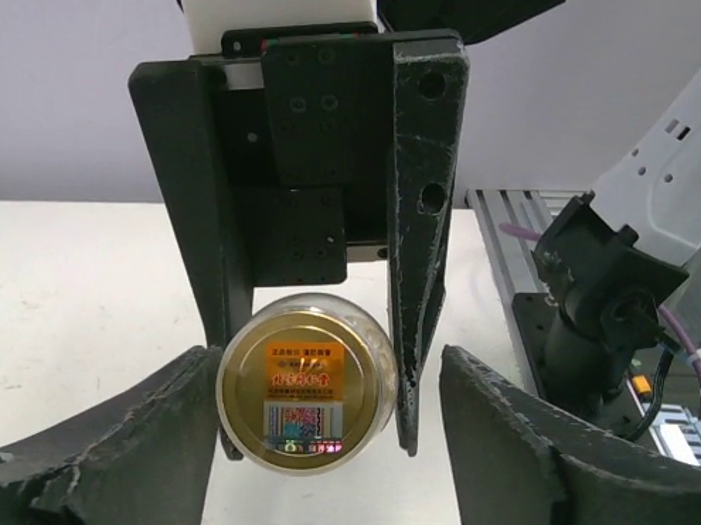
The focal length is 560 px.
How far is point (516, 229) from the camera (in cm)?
54.2
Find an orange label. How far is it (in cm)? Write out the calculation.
Position in the image: (305, 371)
Edge pixels: (266, 370), (343, 370)
Span in the image = 343 - 266 = 77 px
True span ≈ 1.8 cm
Depth = focal length × true span / span in the image = 560 × 1.8 / 77 = 13.1 cm
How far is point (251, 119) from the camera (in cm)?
18.7
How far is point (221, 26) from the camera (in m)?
0.173
